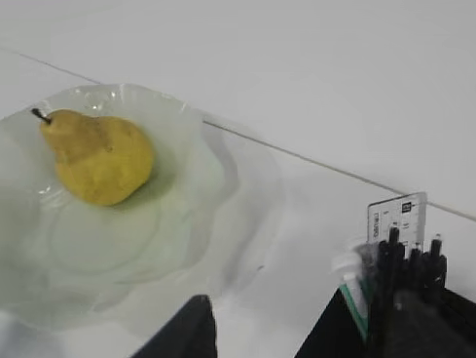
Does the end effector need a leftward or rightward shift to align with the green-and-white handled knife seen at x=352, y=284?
right
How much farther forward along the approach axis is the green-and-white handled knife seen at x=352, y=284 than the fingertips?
83 millimeters
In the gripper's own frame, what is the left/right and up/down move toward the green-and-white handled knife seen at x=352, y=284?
right by 27 millimeters; down by 49 millimeters
